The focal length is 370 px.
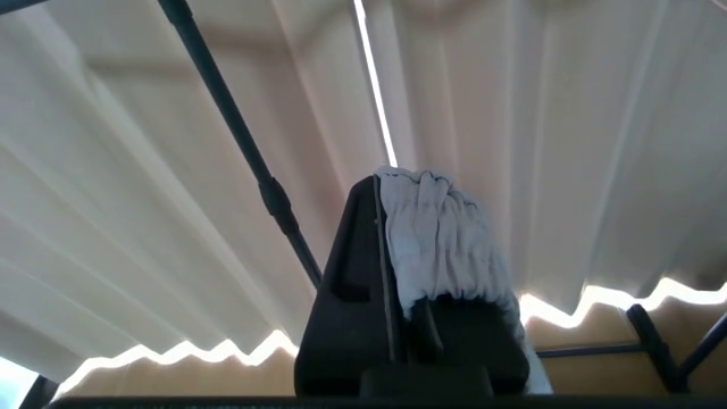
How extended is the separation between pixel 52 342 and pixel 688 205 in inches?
72.23

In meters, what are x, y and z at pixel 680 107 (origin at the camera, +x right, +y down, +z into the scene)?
(0.528, -0.158, 0.608)

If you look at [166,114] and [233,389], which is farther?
[233,389]

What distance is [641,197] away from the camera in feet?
2.46

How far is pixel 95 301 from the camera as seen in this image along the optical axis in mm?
1039

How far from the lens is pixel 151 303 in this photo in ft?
3.41

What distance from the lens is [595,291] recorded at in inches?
40.43

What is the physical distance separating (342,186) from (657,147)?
589mm

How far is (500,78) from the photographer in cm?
55.8

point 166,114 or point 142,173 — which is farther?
point 142,173

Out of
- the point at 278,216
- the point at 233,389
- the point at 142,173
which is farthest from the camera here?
the point at 233,389

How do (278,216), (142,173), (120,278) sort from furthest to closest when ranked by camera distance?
(120,278) > (142,173) > (278,216)

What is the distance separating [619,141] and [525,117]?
0.579ft

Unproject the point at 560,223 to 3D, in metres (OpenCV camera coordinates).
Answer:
(0.435, 0.045, 0.804)

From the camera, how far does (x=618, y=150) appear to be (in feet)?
2.12

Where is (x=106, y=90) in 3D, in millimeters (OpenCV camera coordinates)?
(-391, -172, 561)

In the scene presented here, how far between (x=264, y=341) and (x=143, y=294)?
404 mm

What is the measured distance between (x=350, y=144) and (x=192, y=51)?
34.5cm

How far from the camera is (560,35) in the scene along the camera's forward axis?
0.53 m

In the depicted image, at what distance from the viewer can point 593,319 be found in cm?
104.1

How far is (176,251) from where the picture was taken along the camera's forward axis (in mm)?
890

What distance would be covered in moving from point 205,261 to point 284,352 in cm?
45.5
